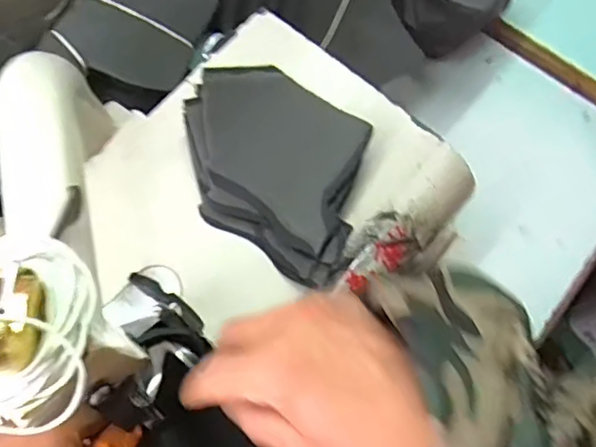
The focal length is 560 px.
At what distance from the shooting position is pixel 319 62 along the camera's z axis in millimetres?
427

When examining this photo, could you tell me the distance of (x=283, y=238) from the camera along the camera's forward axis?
14.84 inches

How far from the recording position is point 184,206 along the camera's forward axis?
39.8 cm

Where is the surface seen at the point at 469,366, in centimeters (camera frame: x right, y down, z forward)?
(7.3, 6.1, 24.5)

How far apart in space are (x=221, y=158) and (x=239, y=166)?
0.01m

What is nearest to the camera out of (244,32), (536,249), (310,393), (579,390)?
(310,393)

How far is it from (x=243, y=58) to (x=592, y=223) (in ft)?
1.21

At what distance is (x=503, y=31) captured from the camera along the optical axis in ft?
2.04

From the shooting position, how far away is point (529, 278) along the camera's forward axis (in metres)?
0.55

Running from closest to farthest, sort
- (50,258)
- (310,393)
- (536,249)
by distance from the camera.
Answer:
(50,258) < (310,393) < (536,249)

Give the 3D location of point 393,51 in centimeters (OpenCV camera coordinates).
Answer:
(8.4, -15.3, 50.3)

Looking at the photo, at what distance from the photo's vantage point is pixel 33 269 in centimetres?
19.8

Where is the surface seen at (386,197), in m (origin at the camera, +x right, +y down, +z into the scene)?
(0.063, -0.019, 0.401)

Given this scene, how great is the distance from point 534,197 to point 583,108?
4.51 inches

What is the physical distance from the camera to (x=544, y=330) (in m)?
0.53

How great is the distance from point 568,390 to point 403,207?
16.9 cm

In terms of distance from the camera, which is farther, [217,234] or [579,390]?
[217,234]

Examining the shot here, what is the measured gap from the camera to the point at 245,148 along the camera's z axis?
388 millimetres

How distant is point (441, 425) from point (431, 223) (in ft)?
0.69

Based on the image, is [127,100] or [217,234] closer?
[217,234]

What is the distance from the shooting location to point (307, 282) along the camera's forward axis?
1.216 feet

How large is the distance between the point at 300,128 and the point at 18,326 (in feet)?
0.84

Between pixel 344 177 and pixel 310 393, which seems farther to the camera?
pixel 344 177
